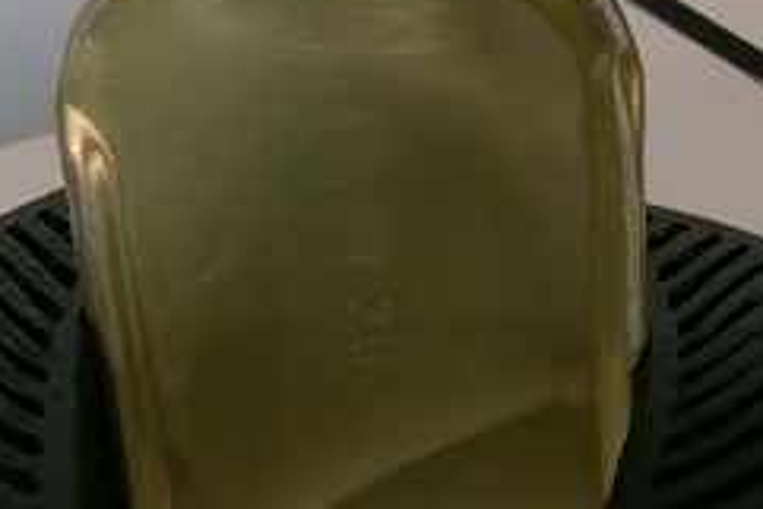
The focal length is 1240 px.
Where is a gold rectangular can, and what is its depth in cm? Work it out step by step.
Position in the image: (353, 102)
Edge pixels: (116, 383), (636, 340)
Span in pixels = √((636 - 116)² + (383 - 340)²) = 522 px
Actual span ≈ 4.5 cm
Distance = focal length × actual span / span in pixels = 1240 × 4.5 / 522 = 10.7 cm
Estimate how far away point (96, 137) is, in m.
0.10
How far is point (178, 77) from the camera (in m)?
0.10
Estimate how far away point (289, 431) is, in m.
0.11
